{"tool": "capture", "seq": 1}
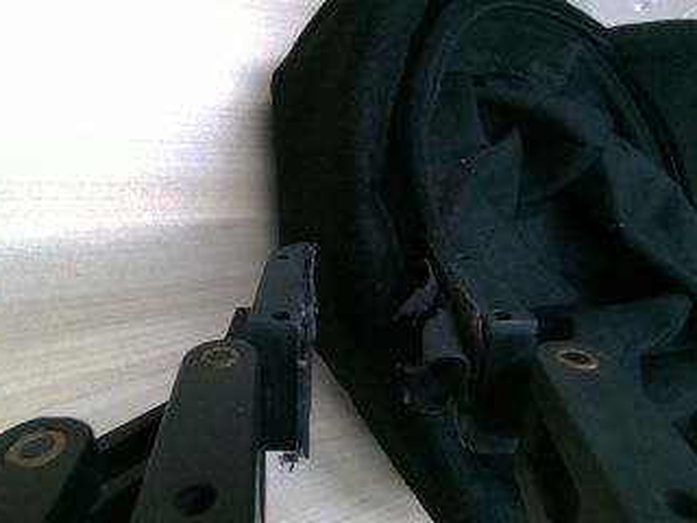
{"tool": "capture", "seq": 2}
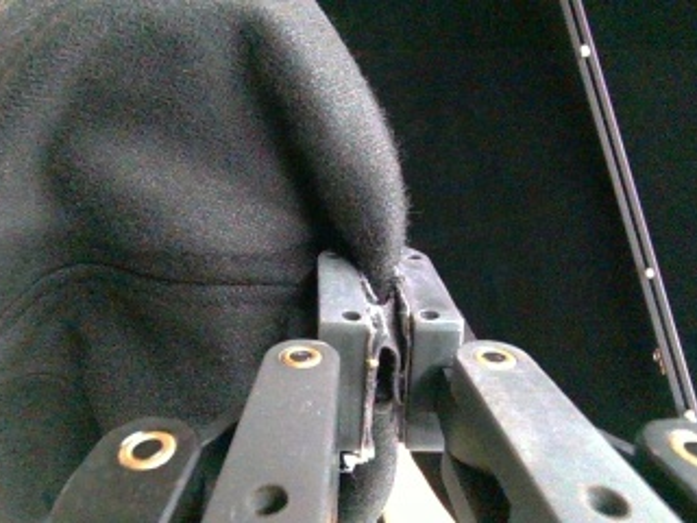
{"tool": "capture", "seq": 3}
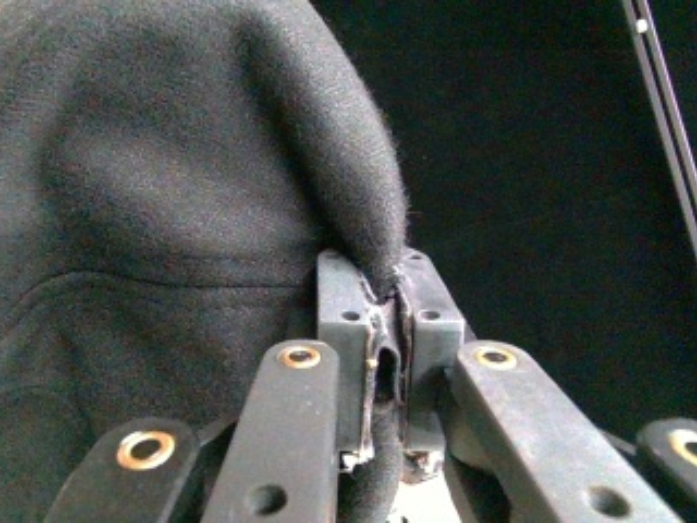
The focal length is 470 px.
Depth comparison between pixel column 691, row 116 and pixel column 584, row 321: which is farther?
Pixel column 584, row 321.
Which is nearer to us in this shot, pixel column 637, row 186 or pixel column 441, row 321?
Pixel column 441, row 321.
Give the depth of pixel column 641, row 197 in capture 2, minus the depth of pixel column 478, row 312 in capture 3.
-188 millimeters.
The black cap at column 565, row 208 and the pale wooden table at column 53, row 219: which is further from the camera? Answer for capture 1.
The black cap.
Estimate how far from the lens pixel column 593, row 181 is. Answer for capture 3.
Around 1107 millimeters.
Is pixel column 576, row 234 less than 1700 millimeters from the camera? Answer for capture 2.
Yes.
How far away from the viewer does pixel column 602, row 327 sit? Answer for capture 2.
Around 1194 millimeters.
